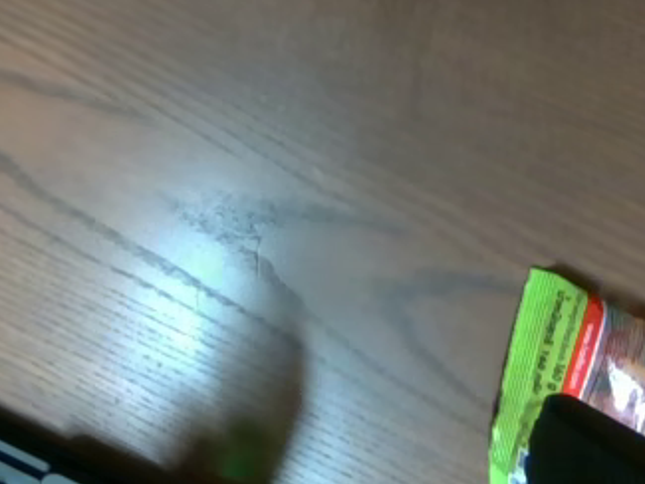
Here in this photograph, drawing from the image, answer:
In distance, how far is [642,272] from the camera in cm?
34.5

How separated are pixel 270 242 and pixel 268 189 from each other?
0.095 ft

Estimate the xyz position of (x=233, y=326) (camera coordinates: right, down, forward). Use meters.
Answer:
(-0.050, 0.046, 0.358)

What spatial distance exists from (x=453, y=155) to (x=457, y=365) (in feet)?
0.368

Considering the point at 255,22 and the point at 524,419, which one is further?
the point at 524,419

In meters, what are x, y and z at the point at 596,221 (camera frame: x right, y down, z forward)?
(0.133, -0.011, 0.339)

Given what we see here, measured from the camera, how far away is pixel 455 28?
1.040ft

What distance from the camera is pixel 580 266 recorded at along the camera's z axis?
0.345 meters

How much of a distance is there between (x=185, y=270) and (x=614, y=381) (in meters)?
0.217

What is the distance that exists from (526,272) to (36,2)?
0.951 feet

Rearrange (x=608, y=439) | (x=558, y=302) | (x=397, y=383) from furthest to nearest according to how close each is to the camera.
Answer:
(x=397, y=383), (x=558, y=302), (x=608, y=439)

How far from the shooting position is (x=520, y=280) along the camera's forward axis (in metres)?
0.348

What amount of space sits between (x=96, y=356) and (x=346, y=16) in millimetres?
233

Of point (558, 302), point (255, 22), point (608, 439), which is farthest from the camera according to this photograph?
point (558, 302)

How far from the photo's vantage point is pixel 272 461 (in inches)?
14.89

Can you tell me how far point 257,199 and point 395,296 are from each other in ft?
0.293

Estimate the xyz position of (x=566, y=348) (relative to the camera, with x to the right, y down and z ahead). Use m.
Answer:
(0.115, 0.050, 0.333)

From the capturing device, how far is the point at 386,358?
0.360 m

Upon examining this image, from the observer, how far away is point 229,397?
36.9 centimetres

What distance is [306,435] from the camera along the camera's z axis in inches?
14.69

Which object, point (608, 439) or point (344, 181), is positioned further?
point (344, 181)

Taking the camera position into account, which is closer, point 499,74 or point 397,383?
point 499,74

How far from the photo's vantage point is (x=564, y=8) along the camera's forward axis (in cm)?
31.4
